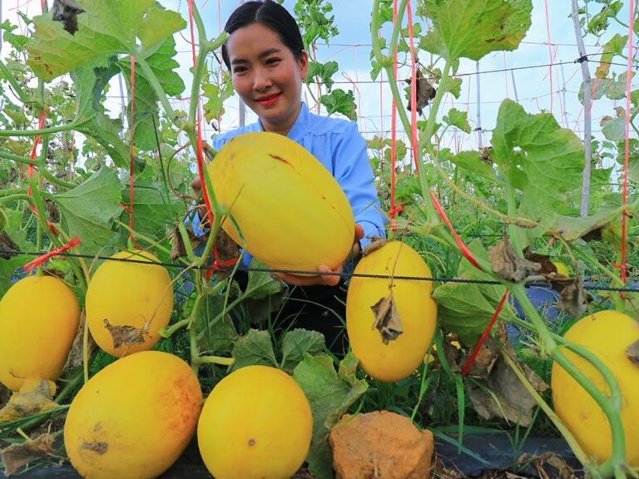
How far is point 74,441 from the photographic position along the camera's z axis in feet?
2.53

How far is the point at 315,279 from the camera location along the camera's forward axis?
1.01 m

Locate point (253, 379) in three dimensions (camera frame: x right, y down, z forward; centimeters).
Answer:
(-10, 21, 80)

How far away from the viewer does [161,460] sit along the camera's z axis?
2.63 ft

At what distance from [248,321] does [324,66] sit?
4.97ft

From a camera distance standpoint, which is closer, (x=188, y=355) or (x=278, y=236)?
(x=278, y=236)

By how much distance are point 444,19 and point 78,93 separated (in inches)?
28.5

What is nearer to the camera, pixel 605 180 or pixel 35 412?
pixel 35 412

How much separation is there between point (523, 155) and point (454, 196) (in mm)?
2060

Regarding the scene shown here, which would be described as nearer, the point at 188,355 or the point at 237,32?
the point at 188,355

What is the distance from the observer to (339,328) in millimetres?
1468

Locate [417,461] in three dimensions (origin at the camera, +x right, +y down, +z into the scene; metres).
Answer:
(0.14, 0.32, 0.76)

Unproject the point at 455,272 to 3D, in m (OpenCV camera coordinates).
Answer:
(0.34, 0.08, 1.34)

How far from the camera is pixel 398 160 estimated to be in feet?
11.3

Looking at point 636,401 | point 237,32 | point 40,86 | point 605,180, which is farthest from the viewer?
point 605,180

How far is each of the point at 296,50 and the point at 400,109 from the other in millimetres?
850

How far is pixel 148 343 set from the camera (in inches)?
37.4

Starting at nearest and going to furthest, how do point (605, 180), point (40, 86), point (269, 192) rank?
point (269, 192) < point (40, 86) < point (605, 180)

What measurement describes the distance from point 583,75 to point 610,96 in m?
0.16

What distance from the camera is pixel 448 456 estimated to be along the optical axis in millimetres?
896

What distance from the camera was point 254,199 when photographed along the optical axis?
0.88 meters

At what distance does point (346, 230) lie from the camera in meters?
0.95

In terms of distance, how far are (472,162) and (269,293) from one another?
473mm
